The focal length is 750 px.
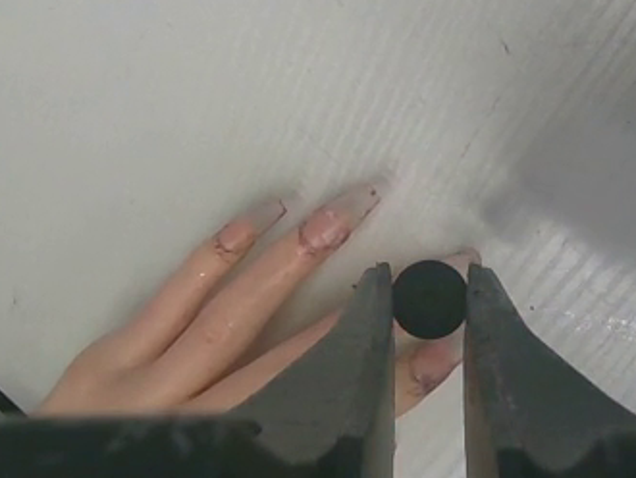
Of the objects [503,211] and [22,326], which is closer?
[503,211]

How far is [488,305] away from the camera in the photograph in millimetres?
118

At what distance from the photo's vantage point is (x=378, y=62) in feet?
0.615

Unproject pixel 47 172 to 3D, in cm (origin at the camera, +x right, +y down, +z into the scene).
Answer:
(-8.8, -2.2, 26.5)

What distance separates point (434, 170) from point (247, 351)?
77mm

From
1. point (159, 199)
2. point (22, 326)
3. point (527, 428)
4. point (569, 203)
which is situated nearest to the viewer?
point (527, 428)

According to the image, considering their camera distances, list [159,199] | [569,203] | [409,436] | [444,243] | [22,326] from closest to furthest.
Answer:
1. [569,203]
2. [444,243]
3. [409,436]
4. [159,199]
5. [22,326]

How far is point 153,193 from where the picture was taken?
242mm

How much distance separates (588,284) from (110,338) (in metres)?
0.140

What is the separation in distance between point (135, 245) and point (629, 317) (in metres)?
0.155

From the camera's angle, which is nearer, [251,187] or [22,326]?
[251,187]

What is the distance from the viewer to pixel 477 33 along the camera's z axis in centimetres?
17.2

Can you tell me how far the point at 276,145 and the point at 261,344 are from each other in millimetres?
57

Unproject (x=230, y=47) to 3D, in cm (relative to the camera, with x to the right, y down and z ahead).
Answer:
(-2.4, -5.3, 21.0)

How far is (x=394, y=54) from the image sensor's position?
184 mm

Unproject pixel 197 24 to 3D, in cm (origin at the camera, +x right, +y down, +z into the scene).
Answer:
(-3.3, -6.0, 21.4)

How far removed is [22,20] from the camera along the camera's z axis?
0.818 feet

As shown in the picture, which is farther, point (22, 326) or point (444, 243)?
point (22, 326)

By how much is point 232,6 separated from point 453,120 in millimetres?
70

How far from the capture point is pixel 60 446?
0.120ft

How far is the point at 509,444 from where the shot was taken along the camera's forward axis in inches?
2.64

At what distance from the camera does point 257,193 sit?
220 millimetres

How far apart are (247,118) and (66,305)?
0.110 metres
